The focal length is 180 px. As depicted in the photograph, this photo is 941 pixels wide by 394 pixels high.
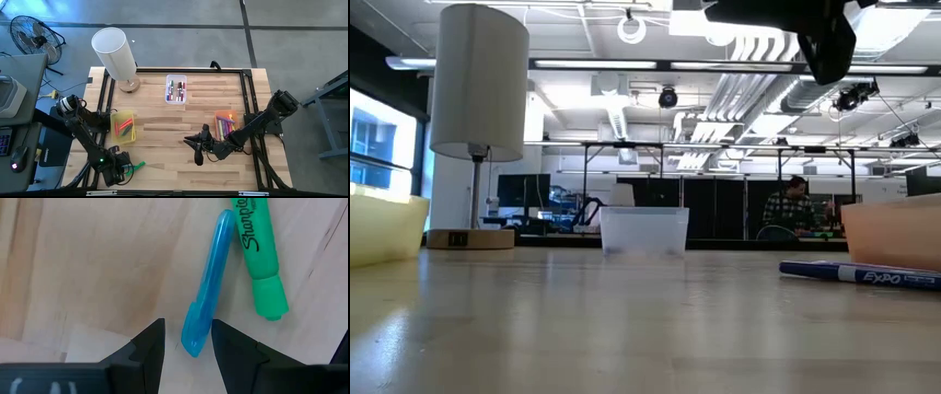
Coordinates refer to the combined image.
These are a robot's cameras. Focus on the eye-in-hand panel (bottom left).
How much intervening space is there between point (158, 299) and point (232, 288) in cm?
5.0

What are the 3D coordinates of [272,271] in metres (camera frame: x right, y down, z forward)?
(0.055, -0.015, 0.100)

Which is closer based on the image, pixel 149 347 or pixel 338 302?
pixel 149 347

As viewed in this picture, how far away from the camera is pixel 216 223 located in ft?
0.348

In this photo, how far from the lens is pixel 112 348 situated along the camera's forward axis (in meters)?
0.120

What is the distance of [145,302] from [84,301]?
0.126 feet

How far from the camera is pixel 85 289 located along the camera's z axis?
10.8cm

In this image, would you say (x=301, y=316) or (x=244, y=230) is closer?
(x=244, y=230)

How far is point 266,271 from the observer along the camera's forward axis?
0.327ft

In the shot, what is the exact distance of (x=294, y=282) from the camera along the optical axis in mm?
121

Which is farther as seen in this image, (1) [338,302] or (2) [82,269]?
(1) [338,302]

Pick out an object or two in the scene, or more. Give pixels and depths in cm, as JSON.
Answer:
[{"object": "blue marker", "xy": [205, 309], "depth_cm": 10.6}, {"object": "green marker", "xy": [260, 258], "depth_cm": 9.7}]

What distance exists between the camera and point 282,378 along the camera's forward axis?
4.8 centimetres

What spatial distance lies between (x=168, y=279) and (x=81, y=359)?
0.264ft

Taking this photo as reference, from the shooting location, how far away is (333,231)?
0.115 meters

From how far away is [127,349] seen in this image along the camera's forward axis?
0.066 m

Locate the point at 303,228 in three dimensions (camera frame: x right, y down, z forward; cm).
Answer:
(8.2, -4.5, 11.2)

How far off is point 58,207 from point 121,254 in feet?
0.135
